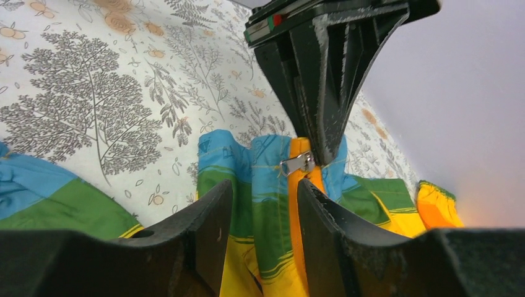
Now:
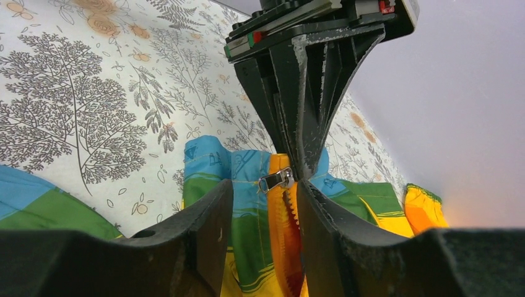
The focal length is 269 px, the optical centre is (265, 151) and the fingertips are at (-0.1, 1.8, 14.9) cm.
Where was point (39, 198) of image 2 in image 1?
[63, 187]
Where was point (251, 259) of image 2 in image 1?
[271, 245]
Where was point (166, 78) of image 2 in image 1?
[180, 74]
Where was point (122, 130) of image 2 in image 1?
[139, 124]
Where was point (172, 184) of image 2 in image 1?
[186, 177]
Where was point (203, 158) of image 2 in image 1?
[216, 151]
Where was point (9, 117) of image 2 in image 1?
[34, 111]
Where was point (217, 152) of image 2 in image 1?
[230, 146]
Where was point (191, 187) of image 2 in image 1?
[205, 179]
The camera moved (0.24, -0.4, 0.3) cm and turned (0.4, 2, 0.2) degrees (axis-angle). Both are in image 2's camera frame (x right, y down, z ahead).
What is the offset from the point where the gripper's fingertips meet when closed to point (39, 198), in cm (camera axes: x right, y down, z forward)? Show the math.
Same point in image 1: (63, 187)
Lens distortion: small
With the camera's turn undone = (63, 187) rotated by (-0.4, -2, -0.2) degrees = (48, 191)
Disparity in x = 48 - 39 = 9 px, too small to triangulate
Depth by eye ≈ 15.5 cm
Right of the camera ≈ -13.2 cm
Down from the camera ≈ 2.7 cm
From the fingertips = (right, down, depth) - fingertips = (-13.2, 2.7, 15.5) - (-0.1, 1.8, 14.9) = (-13.1, 0.9, 0.6) cm
If I closed now, would that point be between the fingertips? no
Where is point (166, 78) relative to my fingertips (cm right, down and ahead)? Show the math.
Same point in image 1: (180, 74)
Lens distortion: small
With the camera's turn undone = (180, 74) rotated by (-0.4, -2, -0.2) degrees = (169, 75)
Disparity in x = 169 - 166 = 3 px, too small to triangulate
Depth by eye ≈ 28.8 cm
Right of the camera = (x - centre x) · depth / focal length = (166 - 265) · 28.8 / 269 = -10.6 cm
Down from the camera = (y - centre y) · depth / focal length = (78 - 151) · 28.8 / 269 = -7.8 cm
From the fingertips = (right, down, depth) - fingertips = (-10.6, -7.8, 28.8) - (-0.1, 1.8, 14.9) = (-10.5, -9.6, 13.9) cm
If I closed now, would that point be between the fingertips? no
